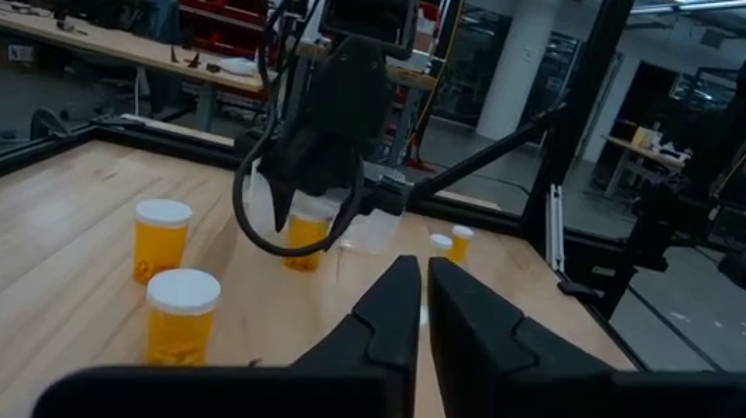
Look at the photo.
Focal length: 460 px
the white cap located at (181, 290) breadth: 1.7 inches
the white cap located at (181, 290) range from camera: 11.5 inches
